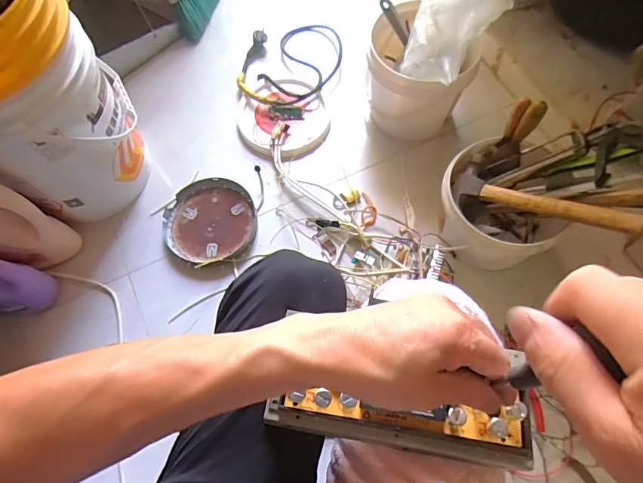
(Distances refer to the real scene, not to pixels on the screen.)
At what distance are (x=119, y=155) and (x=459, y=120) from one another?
774mm

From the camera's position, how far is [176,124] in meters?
1.07

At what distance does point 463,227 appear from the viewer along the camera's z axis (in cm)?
77.8

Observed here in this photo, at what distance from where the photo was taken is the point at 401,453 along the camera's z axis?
0.38 metres

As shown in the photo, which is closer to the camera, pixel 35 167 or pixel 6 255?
pixel 35 167

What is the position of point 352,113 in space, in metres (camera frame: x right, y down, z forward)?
(0.077, -0.312, 1.048)

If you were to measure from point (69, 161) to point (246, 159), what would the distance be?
0.35 m

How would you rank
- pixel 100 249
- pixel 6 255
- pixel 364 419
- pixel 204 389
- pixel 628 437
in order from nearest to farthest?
pixel 628 437 < pixel 204 389 < pixel 364 419 < pixel 6 255 < pixel 100 249

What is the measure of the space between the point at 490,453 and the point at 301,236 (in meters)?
0.60

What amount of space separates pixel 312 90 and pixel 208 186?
35.0 centimetres

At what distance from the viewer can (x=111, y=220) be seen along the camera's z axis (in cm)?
94.8

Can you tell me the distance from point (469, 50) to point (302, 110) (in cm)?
38.8

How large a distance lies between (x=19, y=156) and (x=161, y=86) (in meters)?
0.47

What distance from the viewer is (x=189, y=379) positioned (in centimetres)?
25.4

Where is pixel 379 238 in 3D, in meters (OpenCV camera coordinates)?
(0.119, -0.007, 0.884)

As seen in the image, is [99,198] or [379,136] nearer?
[99,198]

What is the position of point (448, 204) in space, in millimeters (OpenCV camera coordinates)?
(230, -68, 776)

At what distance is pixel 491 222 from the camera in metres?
0.91

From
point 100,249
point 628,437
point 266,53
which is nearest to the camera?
point 628,437

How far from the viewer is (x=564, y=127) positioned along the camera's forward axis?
0.92 metres

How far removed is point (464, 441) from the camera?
1.207 feet

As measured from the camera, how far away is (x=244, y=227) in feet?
3.06

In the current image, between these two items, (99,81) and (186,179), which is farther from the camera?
(186,179)
